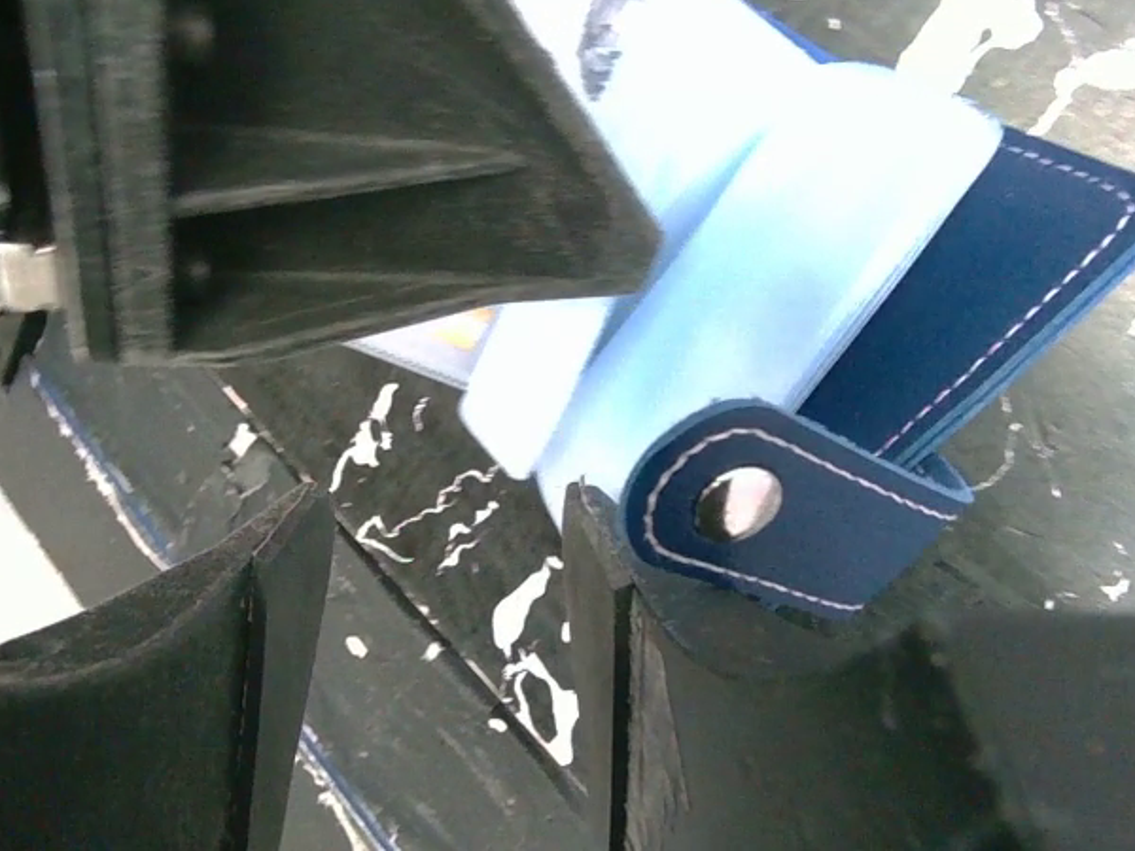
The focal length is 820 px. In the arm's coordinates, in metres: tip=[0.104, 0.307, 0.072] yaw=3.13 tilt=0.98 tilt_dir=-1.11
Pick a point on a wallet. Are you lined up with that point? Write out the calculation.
Wallet: pixel (899, 241)
Where the gripper would land if lowered straight down: (587, 469)
Offset right in the image ≈ 0.074 m
Offset up in the image ≈ 0.042 m
Image right, in the arm's axes = (cos(yaw), sin(yaw)) = (cos(3.13), sin(3.13)) = (-1.000, 0.012)
Image up, in the arm's axes = (-sin(yaw), cos(yaw)) = (-0.012, -1.000)
Move = offset right × image right + offset up × image up = 0.074 × (-1.000, 0.012) + 0.042 × (-0.012, -1.000) = (-0.075, -0.041) m
Target = tip + move = (0.104, 0.307) + (-0.075, -0.041) = (0.029, 0.266) m
Length of the move = √((-0.075)² + (-0.041)²) = 0.085 m
Lined up (within 0.02 m)? 0.085 ≥ 0.02, so no
